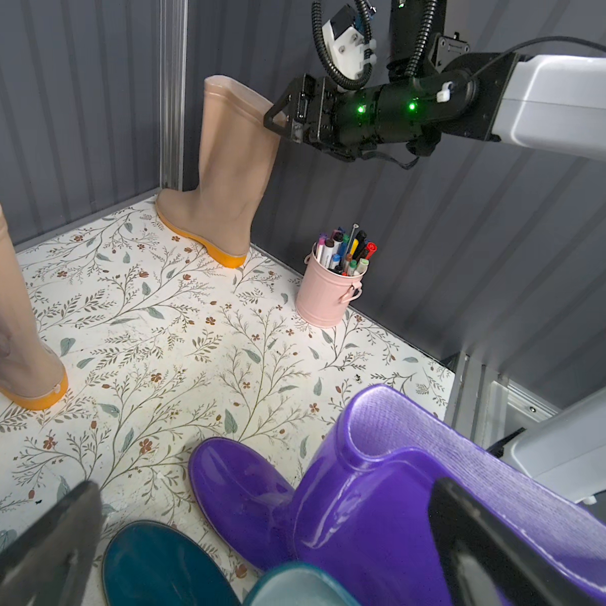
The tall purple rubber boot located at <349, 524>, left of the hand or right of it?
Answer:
Right
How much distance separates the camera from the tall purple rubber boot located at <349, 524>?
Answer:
22.1 centimetres
